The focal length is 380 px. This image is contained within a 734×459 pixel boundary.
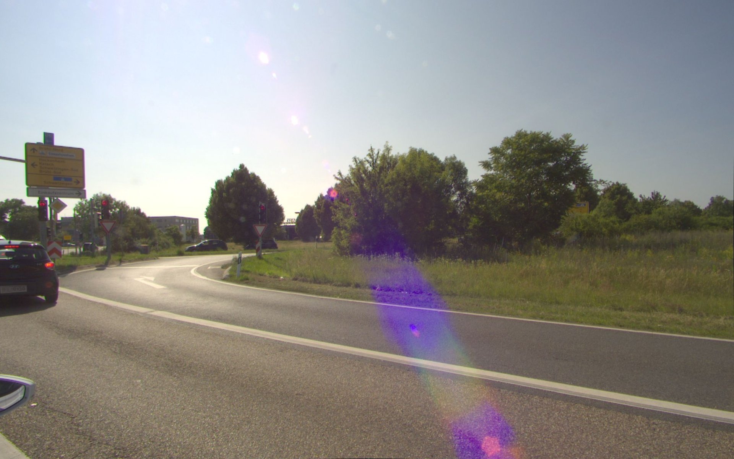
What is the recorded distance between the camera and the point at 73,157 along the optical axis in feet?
69.6

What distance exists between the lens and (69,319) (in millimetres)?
7075

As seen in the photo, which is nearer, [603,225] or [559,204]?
[559,204]

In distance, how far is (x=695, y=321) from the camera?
277 inches

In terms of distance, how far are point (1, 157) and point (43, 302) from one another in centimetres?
1630

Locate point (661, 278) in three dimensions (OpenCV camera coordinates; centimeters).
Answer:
(845, 116, 1077)

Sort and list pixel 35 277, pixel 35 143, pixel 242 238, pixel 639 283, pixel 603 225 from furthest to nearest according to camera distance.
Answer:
pixel 242 238
pixel 603 225
pixel 35 143
pixel 639 283
pixel 35 277

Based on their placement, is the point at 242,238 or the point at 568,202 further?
the point at 242,238

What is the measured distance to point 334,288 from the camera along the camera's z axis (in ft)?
38.8

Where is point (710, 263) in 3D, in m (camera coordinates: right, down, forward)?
(15.26, 1.16, 16.68)

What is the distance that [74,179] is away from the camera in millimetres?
21177

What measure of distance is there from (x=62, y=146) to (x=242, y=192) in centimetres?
2529

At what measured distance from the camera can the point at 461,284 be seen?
1157 centimetres

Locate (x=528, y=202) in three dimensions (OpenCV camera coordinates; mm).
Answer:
(14569, -2937, 33874)

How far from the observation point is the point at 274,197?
159 feet

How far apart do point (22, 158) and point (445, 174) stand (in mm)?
23938

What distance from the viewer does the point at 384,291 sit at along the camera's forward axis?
11.4 metres

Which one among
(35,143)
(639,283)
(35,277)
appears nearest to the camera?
(35,277)

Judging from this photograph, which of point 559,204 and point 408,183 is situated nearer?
point 408,183

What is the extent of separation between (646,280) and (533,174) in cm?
1839

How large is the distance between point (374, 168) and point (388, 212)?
372 centimetres

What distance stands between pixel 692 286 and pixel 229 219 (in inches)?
1745

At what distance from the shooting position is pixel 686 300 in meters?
8.84
